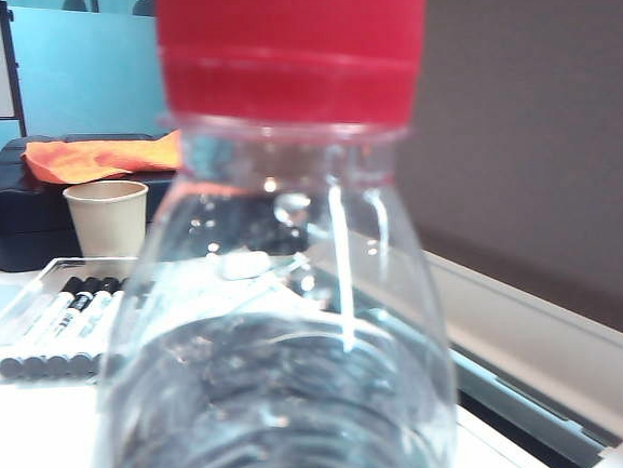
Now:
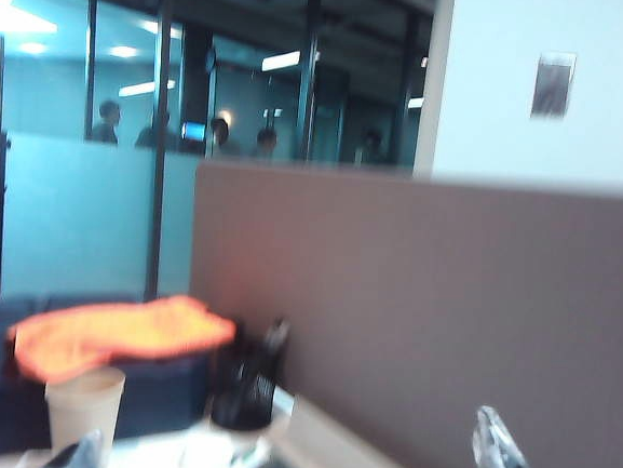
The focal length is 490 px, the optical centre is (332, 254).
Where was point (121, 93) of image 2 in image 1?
out of view
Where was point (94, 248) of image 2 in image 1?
[116, 126]
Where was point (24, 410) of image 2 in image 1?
[47, 221]
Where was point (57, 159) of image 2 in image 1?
[64, 30]
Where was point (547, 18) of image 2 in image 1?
out of view
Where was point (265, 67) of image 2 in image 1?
out of view
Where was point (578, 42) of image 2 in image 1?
out of view
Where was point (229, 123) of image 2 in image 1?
out of view
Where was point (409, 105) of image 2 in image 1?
out of view
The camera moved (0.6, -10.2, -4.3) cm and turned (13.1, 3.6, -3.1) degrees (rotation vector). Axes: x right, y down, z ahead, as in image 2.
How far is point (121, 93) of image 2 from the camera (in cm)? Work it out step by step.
Match in image 1: out of view, so can't triangulate
Estimated depth ~ 285.4 cm
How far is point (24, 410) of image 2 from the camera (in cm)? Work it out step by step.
Match in image 1: (47, 221)
Lens distortion: small
Without the rotation = (47, 221) rotated by (-13.1, -3.6, 3.1) degrees = (1, 318)
Parallax in y = 318 - 410 = -92 px
Pixels from centre = 318 - 254 = 64 px
Depth = (focal length * move down - pixels from centre * move ahead) / parallax = (490 * (-10.2) - 64 * (-4.3)) / (-92) = (-4998 - (-275.2)) / (-92) = -4722.8 / (-92) = 51.3 cm
